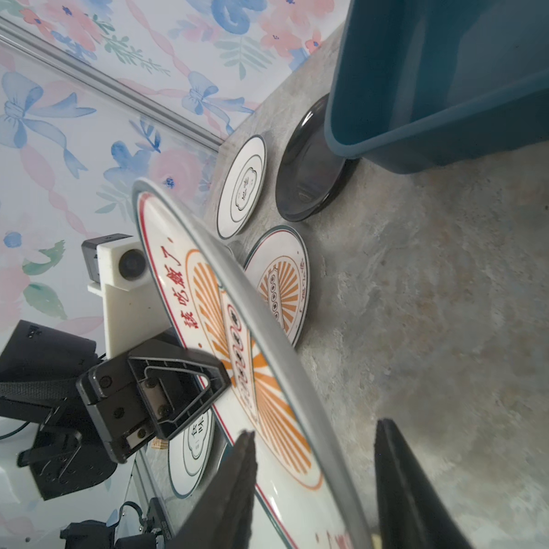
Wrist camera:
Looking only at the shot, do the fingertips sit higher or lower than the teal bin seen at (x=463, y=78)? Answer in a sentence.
In the shot, the fingertips appear lower than the teal bin seen at (x=463, y=78).
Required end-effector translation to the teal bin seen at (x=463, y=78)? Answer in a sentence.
Relative to the gripper's fingertips, the teal bin is positioned 11.6 centimetres right, 10.8 centimetres up and 21.5 centimetres forward.
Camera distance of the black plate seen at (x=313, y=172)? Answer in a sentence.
The black plate sits 39.0 centimetres from the camera.
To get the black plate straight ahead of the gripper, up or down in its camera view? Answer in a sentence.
Seen from the hand camera, aiming at the black plate calls for a shift up.
